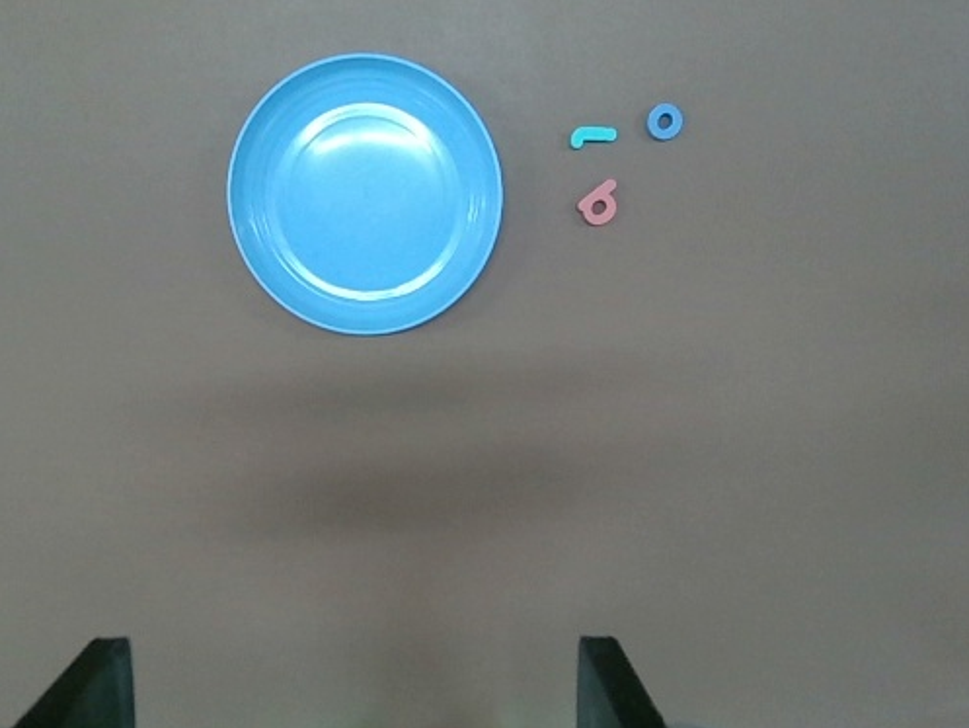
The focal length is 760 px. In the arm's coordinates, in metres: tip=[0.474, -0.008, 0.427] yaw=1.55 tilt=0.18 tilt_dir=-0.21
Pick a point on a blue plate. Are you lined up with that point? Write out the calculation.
Blue plate: pixel (363, 182)
Going straight down, the gripper lands at: (410, 302)
Gap right in the image ~ -0.033 m
Gap up in the image ~ 0.088 m
Image right, in the arm's axes = (cos(yaw), sin(yaw)) = (cos(1.55), sin(1.55)) = (0.021, 1.000)
Image up, in the arm's axes = (-sin(yaw), cos(yaw)) = (-1.000, 0.021)
Move = gap right * image right + gap up * image up = -0.033 * (0.021, 1.000) + 0.088 * (-1.000, 0.021) = (-0.089, -0.031) m
Target = tip + move = (0.474, -0.008) + (-0.089, -0.031) = (0.385, -0.039) m
Distance to move = sqrt((-0.089)**2 + (-0.031)**2) = 0.094 m
Lined up (within 0.02 m)? 0.094 >= 0.02, so no
